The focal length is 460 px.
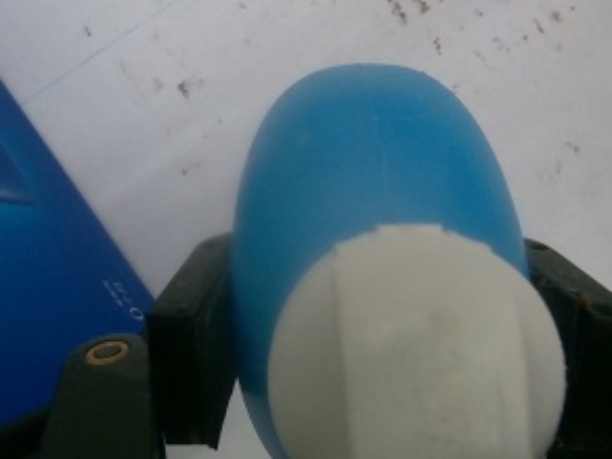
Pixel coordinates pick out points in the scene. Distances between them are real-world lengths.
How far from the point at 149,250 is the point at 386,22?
0.558 feet

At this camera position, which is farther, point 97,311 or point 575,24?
point 575,24

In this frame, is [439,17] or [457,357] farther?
[439,17]

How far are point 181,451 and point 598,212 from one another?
0.255m

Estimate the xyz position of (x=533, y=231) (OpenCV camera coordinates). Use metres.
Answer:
(0.120, 0.001, 0.234)

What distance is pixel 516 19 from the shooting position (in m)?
0.231

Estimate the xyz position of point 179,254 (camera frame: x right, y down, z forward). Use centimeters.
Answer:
(-6.6, 1.3, 23.9)

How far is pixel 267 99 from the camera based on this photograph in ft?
0.774

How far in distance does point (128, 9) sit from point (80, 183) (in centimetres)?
9.3

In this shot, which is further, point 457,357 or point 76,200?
point 76,200

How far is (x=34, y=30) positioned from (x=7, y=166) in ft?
0.302

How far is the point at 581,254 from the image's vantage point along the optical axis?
0.233 metres

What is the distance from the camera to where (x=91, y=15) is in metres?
0.238

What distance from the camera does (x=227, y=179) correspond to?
23.7 centimetres

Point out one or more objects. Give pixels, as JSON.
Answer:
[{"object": "blue bottle", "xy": [372, 181]}]

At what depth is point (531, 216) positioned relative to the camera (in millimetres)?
234

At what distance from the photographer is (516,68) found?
0.232m

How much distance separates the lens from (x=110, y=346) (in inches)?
2.84
